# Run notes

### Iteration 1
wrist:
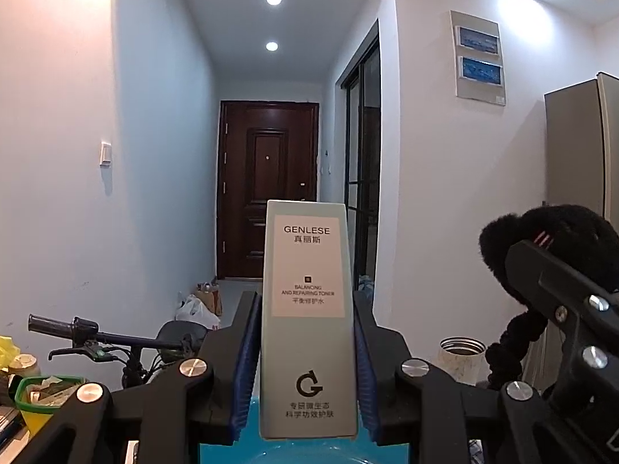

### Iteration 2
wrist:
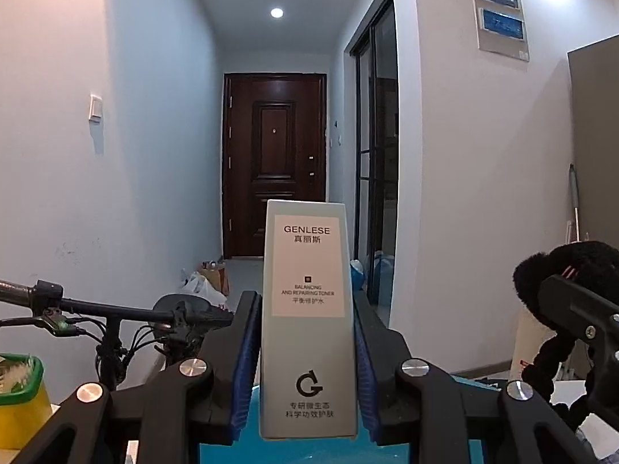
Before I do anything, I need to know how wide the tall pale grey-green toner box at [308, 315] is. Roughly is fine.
~0.03 m.

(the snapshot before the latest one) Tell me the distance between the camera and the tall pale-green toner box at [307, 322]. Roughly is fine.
~0.10 m.

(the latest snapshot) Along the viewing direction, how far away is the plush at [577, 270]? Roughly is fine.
~0.11 m.

